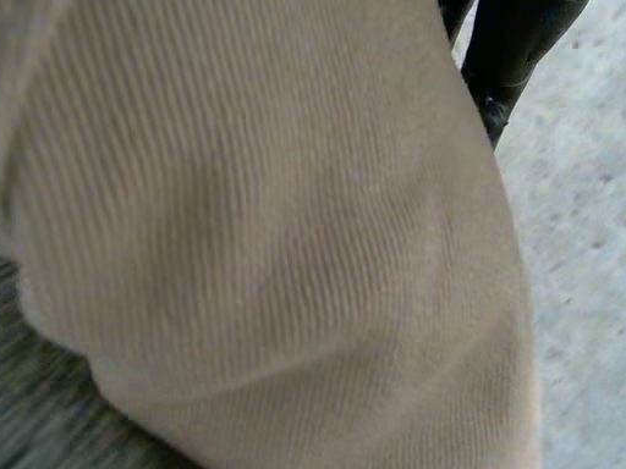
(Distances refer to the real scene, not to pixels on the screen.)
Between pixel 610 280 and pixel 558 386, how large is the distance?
0.383 feet

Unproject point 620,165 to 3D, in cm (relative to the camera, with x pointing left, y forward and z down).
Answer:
(-31.4, 51.2, -7.1)

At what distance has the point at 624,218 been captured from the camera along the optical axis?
0.497m

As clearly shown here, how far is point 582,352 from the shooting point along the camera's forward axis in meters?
0.465

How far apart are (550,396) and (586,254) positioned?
0.143 metres

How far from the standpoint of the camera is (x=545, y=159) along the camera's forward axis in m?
0.517

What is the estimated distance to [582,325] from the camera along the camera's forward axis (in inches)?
18.55

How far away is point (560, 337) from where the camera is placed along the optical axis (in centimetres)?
46.9

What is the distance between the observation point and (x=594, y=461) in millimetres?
440

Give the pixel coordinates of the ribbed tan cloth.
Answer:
(262,258)

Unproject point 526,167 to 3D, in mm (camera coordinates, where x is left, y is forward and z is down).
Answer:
(-221, 515, -69)

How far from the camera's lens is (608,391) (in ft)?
1.493

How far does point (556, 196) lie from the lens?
50.6 centimetres

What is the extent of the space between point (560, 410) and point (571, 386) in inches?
0.98
